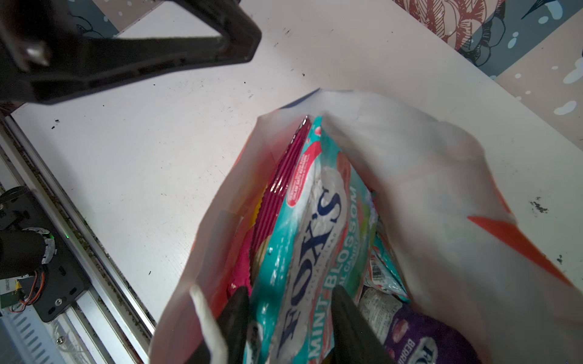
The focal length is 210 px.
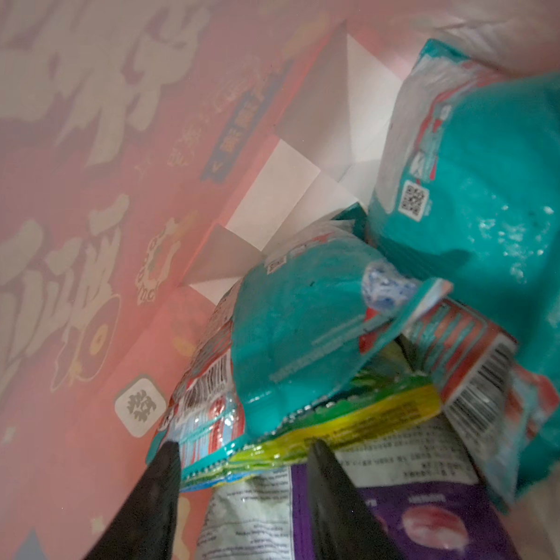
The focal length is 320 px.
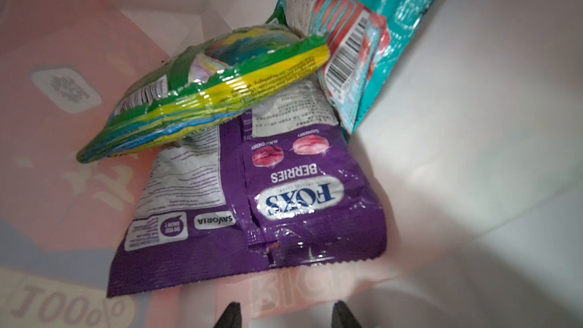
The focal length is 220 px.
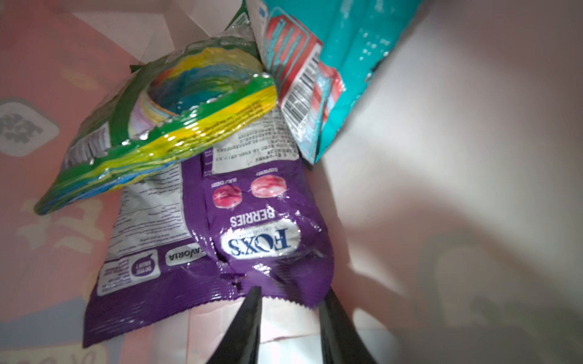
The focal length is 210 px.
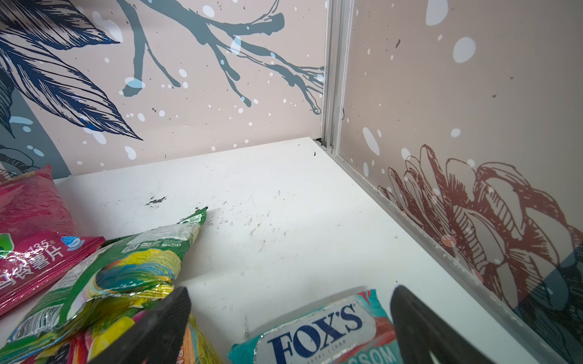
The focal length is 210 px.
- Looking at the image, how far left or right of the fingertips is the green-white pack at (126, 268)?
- Left 0.131 metres.
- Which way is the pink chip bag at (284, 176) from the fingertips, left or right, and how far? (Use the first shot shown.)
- Left 0.002 metres.
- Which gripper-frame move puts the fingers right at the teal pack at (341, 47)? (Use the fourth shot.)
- Right 0.018 metres, then up 0.093 metres, then forward 0.017 metres.
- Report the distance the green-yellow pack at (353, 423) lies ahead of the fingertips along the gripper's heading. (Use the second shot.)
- 0.015 metres.
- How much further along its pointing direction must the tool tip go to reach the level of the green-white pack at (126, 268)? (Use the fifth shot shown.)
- 0.057 metres.
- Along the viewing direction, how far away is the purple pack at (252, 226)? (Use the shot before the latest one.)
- 0.098 metres.
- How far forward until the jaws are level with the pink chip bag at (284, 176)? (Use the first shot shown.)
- 0.040 metres.
